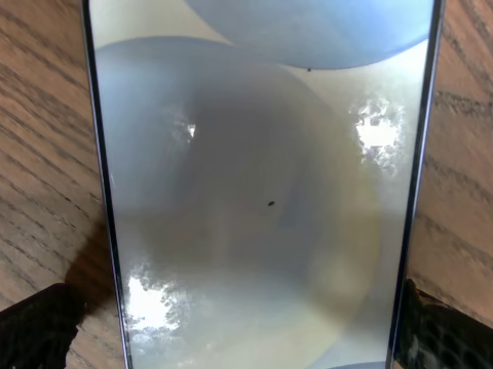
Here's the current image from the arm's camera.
- Find the depth of the phone seen at column 261, row 95. (in centimeters) Leave out the unit.
= 7.8
- In the gripper frame, what is the left/right and up/down move toward the phone seen at column 261, row 95 in centimeters?
= 0.6 right / 5.7 up
